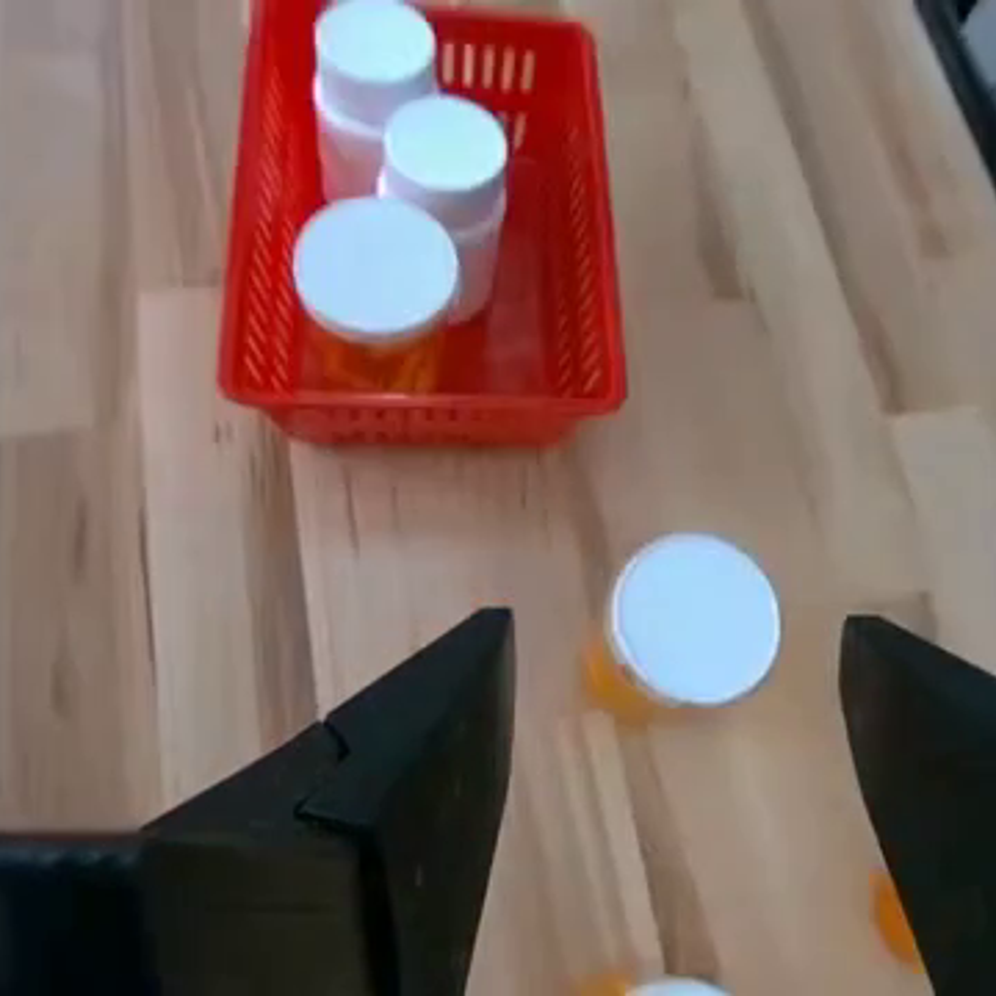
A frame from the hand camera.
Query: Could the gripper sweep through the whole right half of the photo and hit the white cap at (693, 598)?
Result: Yes.
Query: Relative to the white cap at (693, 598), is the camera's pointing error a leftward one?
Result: Yes.
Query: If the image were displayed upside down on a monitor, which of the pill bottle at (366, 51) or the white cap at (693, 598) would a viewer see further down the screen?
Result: The pill bottle.
